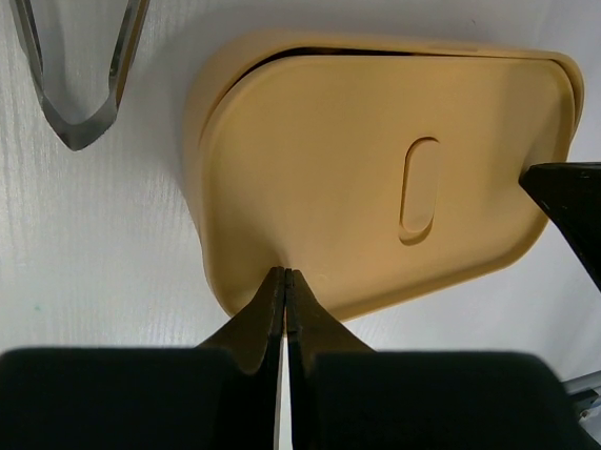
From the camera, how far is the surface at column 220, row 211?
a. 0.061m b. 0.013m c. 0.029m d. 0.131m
d
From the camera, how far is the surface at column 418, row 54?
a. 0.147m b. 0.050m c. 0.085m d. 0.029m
a
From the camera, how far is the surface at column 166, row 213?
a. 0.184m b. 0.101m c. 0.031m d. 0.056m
a
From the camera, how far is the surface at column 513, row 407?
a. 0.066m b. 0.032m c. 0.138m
b
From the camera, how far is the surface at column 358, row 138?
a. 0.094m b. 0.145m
b
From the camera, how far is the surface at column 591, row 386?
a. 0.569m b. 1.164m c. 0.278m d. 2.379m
a
